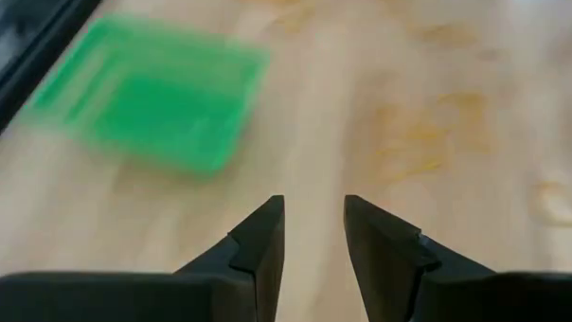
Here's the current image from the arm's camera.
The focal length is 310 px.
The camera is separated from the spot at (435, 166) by 11.6 inches.
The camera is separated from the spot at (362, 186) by 11.0 inches.
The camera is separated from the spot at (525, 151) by 12.3 inches.
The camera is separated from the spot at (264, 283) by 2.6 inches.
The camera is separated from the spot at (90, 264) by 9.1 inches.
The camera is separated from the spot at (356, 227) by 3.7 inches.
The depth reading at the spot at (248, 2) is 14.6 inches.
